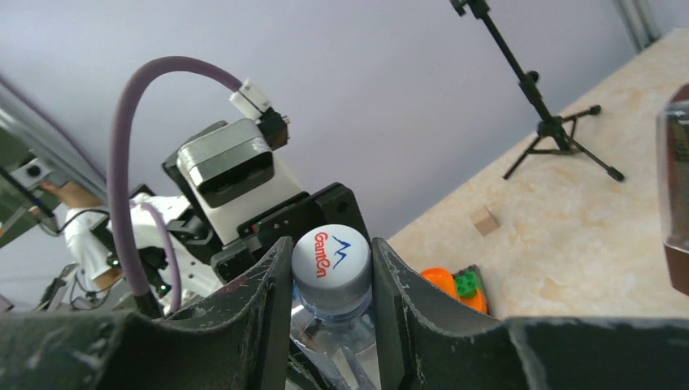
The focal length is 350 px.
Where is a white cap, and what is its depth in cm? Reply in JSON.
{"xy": [331, 256], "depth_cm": 12.8}
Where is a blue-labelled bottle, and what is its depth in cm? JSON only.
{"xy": [333, 327], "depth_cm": 13.7}
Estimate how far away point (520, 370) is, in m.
0.035
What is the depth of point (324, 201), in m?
0.207
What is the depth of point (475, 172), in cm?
77.6
